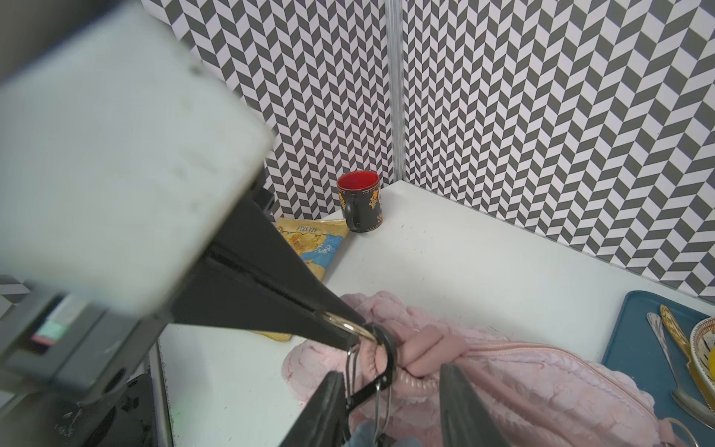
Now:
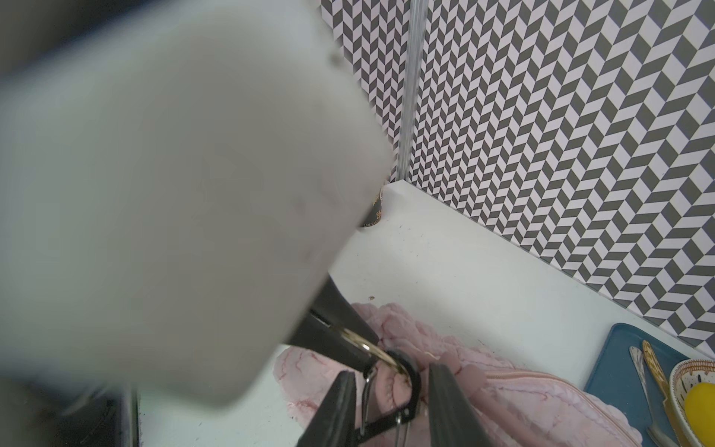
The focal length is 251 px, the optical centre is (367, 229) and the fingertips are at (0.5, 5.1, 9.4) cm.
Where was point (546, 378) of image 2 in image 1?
[542, 347]
